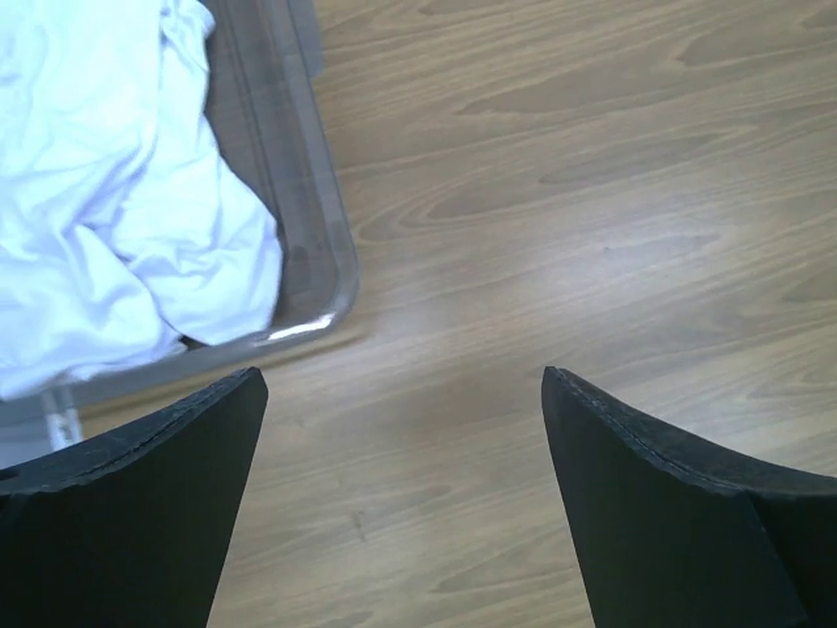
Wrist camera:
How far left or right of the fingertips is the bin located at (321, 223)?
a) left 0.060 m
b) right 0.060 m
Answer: a)
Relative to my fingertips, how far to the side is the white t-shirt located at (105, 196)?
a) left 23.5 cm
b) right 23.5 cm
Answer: a)
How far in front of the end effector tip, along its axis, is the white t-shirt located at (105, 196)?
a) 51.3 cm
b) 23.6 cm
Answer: b)
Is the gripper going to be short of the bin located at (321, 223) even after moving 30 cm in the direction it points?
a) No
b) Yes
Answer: a)
